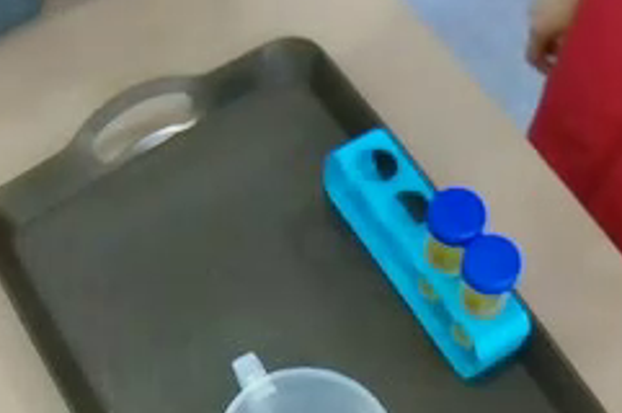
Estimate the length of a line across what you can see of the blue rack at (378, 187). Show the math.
True size ~ 17.2 cm
Opposite edges: (345, 146), (505, 358)
Size in pixels = sqrt((505 - 345)**2 + (358 - 146)**2) = 266 px
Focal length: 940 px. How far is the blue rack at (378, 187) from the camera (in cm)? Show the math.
Depth = focal length * true size / size in pixels = 940 * 17.2 / 266 = 60.8 cm
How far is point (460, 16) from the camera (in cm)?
183.2
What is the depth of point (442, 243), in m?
0.547
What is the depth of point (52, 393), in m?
0.618
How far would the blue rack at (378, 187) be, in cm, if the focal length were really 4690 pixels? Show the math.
Depth = focal length * true size / size in pixels = 4690 * 17.2 / 266 = 303.3 cm
